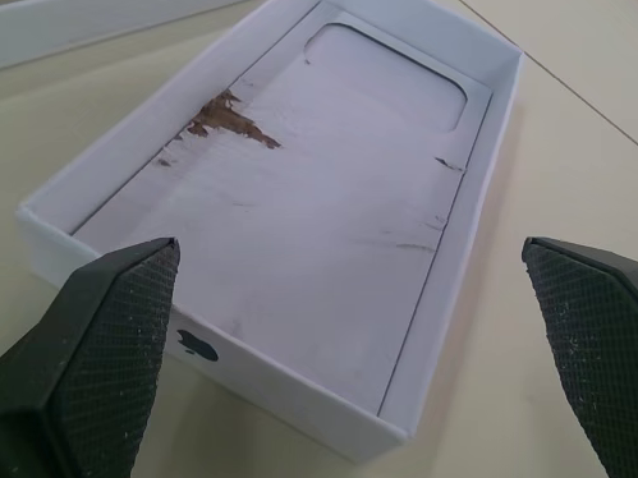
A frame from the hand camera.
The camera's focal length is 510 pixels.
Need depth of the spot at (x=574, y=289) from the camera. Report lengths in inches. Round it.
approximately 3 inches

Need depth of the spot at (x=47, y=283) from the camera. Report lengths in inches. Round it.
approximately 5 inches

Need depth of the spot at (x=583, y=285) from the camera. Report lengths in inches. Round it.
approximately 3 inches

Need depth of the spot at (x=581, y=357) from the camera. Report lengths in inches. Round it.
approximately 3 inches

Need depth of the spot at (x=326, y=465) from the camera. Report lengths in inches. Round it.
approximately 5 inches

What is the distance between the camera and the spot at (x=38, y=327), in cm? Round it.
approximately 6 centimeters

